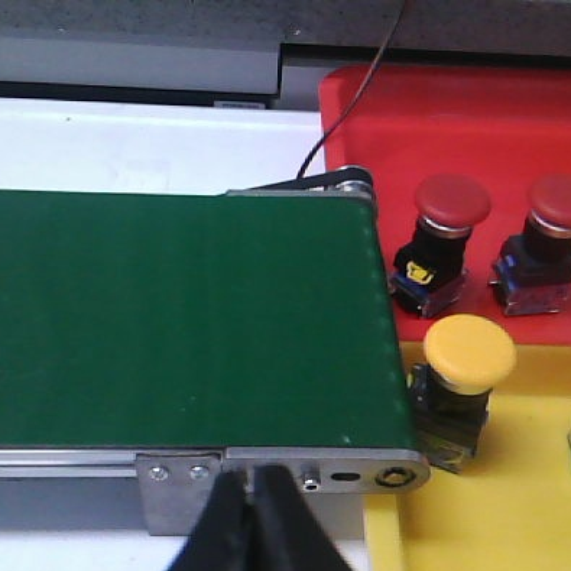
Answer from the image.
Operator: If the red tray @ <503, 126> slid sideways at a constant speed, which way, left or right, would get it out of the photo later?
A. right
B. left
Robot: B
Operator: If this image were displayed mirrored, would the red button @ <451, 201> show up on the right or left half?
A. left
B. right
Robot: A
